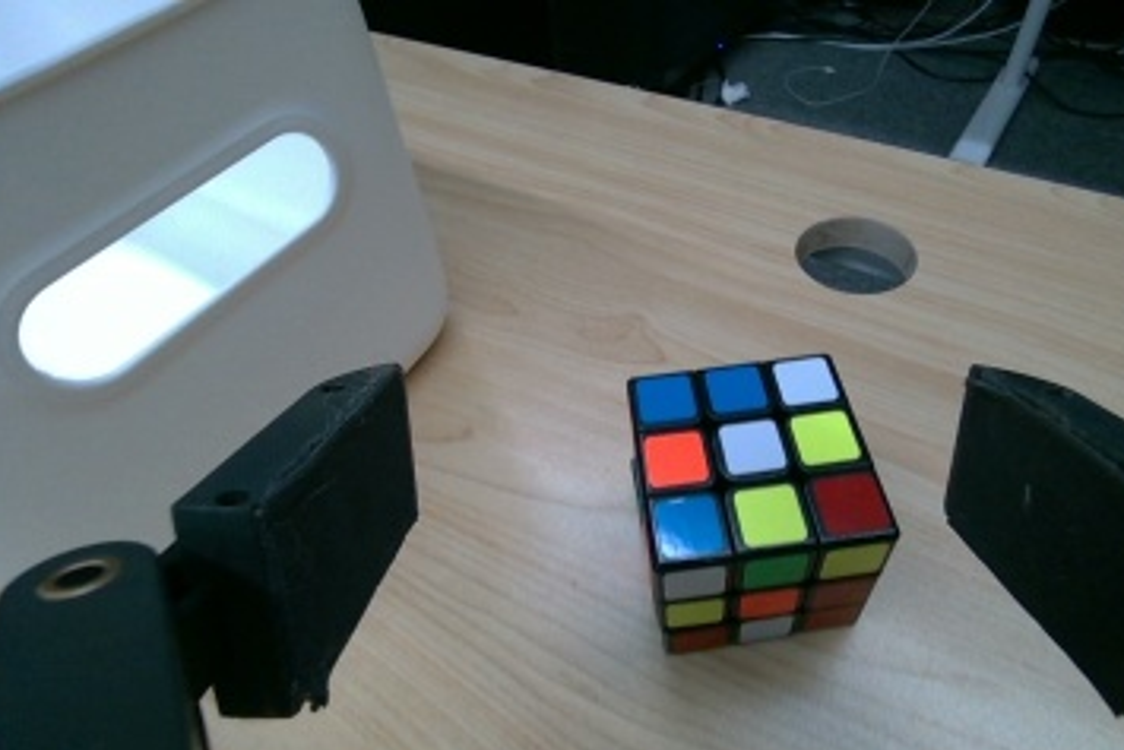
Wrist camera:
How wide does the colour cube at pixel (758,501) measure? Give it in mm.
56 mm
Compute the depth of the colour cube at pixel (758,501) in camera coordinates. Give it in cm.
15.8 cm
